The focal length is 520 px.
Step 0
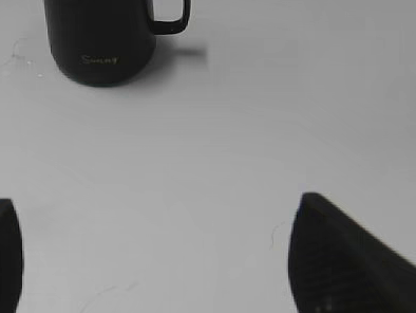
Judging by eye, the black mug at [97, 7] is 358mm from the camera.
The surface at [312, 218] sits 109mm from the camera.
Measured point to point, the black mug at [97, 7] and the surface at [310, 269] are 294mm apart.
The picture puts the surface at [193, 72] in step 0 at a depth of 433mm.
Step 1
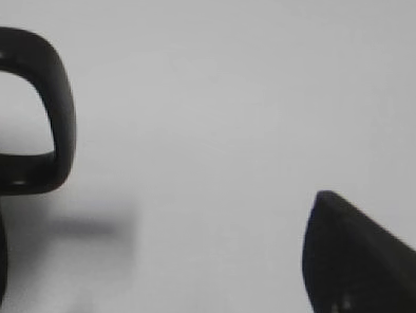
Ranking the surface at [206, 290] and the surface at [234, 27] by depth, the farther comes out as the surface at [234, 27].
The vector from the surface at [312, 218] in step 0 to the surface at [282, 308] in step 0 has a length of 231mm.
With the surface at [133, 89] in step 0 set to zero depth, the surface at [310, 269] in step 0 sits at -305mm.
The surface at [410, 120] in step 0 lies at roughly 420mm from the camera.
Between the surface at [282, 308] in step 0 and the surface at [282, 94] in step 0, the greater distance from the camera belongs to the surface at [282, 94] in step 0.
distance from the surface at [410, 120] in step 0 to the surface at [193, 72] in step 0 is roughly 174mm
